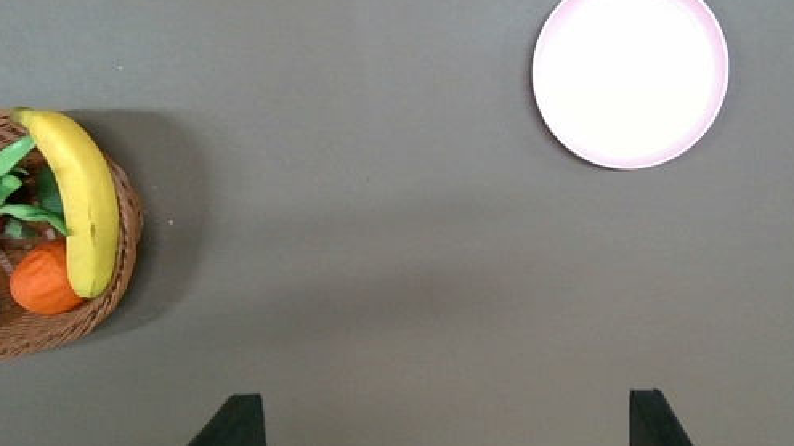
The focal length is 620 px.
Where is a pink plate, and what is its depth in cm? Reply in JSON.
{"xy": [631, 71], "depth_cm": 63.7}
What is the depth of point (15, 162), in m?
0.570
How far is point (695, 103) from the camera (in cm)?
63.3
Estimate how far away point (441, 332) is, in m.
0.687
